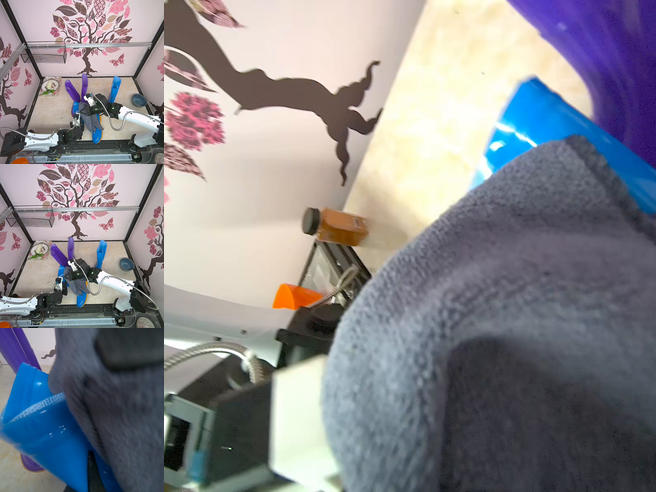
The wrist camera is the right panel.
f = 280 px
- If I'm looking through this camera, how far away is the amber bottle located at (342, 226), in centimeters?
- Approximately 47.0 cm.
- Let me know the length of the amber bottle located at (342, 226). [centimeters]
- 11.2 cm end to end.
